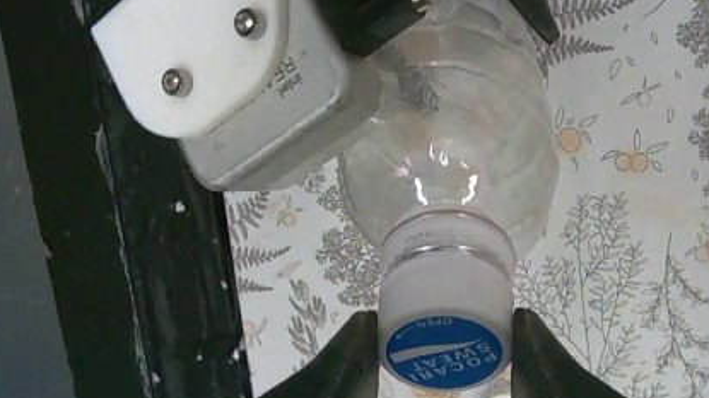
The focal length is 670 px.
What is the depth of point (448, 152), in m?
0.170
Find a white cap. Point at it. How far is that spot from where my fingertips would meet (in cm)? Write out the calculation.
Where the fingertips would meet: pixel (447, 326), depth ≈ 14.9 cm
White cap: pixel (446, 258), depth ≈ 14.6 cm
Ahead = object depth - fingertip depth = 14.6 - 14.9 = -0.3 cm
Right of the fingertips ≈ 0.0 cm
Down from the fingertips ≈ -1.5 cm
Total distance = √(ahead² + right² + down²) = √((-0.3)² + 0.0² + (-1.5)²) = 1.5 cm
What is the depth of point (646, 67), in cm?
33.2
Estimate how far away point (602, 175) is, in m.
0.346
